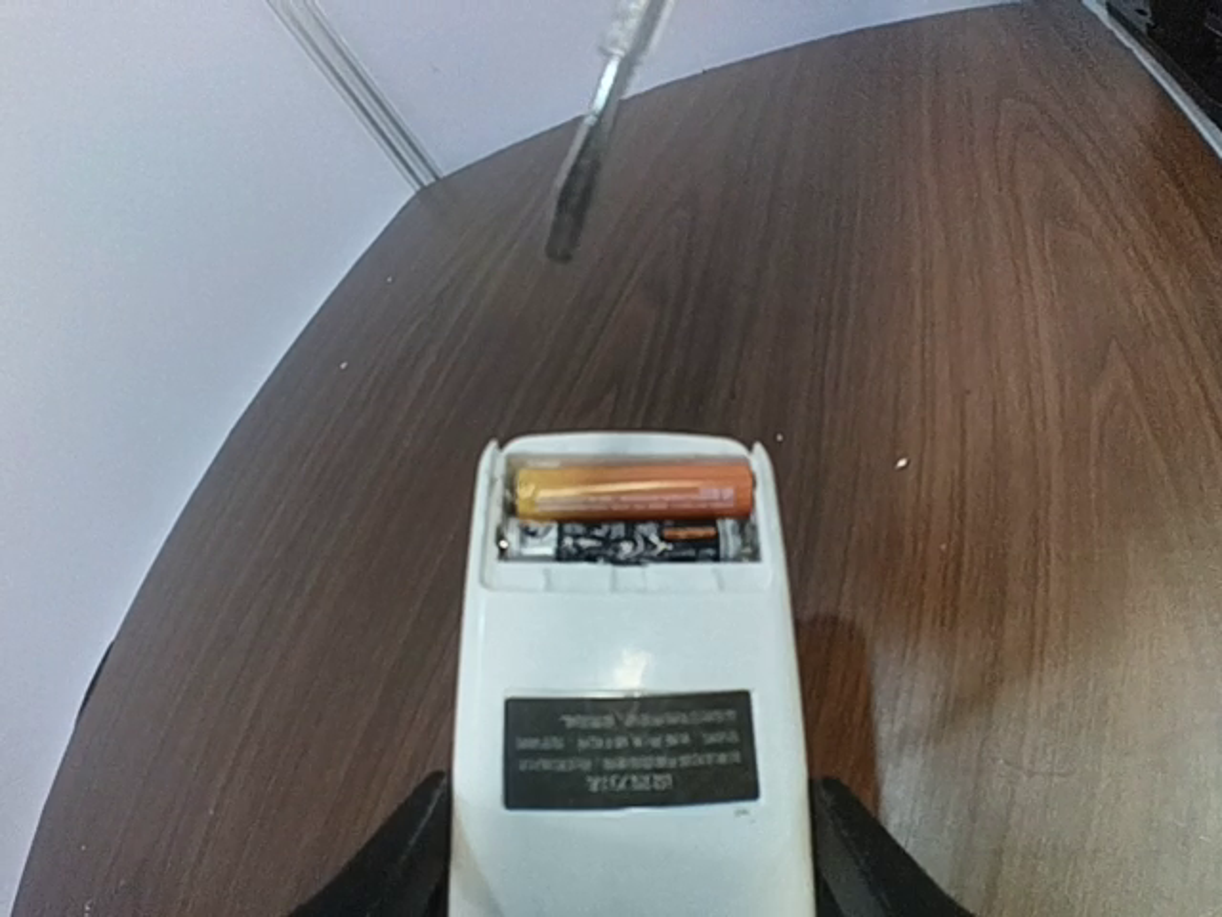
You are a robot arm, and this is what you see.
Between the dark label and the orange battery at <669, 488>, what's closest to the camera? Format: JSON -> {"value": "dark label"}
Can u tell how long the orange battery at <669, 488> is
Answer in meters. Format: JSON -> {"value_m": 0.043}
How far away from the viewer does the dark battery at <694, 539> sit (meters)? Format: JSON -> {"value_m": 0.112}
